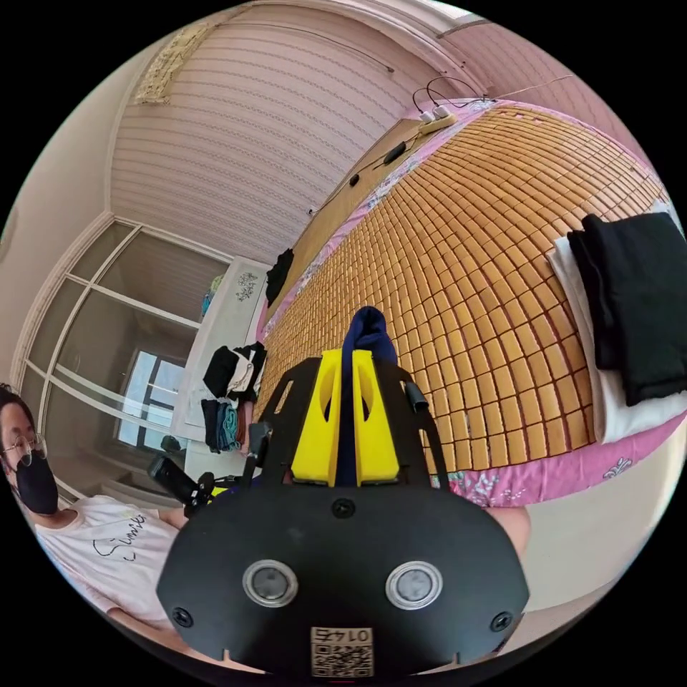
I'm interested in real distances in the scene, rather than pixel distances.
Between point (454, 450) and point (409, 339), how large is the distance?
194 millimetres

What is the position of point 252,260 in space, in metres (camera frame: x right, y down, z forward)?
(-0.996, -0.974, 1.925)

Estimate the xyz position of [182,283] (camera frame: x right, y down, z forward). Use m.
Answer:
(-1.666, -0.694, 1.619)

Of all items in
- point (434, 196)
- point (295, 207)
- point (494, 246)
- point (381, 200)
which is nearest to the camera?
point (494, 246)

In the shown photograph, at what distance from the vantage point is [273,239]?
69.20 inches

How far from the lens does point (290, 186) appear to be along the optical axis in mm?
1330

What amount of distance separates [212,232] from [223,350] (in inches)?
59.52

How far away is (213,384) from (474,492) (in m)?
1.172

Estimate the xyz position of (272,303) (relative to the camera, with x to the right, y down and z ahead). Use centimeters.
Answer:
(-61.4, -40.3, 162.7)

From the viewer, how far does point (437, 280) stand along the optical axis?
0.322 meters

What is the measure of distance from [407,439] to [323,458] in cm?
3.1

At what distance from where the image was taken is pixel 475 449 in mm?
200

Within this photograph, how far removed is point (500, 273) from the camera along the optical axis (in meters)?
0.226

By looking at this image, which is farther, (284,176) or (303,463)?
(284,176)

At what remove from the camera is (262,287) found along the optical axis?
1848 millimetres

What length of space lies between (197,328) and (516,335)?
6.442 ft

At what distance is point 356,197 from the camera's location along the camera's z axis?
0.840 metres

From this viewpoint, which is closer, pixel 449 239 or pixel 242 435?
pixel 449 239

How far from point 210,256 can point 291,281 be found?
130.5 cm

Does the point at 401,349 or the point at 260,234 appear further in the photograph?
the point at 260,234

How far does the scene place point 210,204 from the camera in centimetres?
134.6

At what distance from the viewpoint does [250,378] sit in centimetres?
100.2

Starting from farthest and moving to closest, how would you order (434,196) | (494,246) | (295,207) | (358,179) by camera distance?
(295,207) > (358,179) > (434,196) > (494,246)
